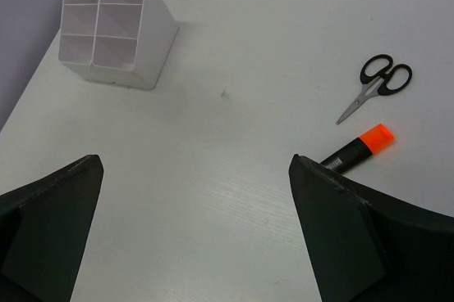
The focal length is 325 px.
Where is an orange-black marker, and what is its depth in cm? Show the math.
Pixel: (358, 151)
Edges: (352, 141), (364, 159)
Size in pixels = √((364 - 352)² + (159 - 141)²) = 22 px
Actual size ≈ 2.6 cm
Depth = focal length · actual size / size in pixels = 325 · 2.6 / 22 = 38.4 cm
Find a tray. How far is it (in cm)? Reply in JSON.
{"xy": [118, 25], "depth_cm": 59.7}
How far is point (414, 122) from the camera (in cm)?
39.2
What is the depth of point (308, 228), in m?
0.123
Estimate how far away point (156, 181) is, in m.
0.503
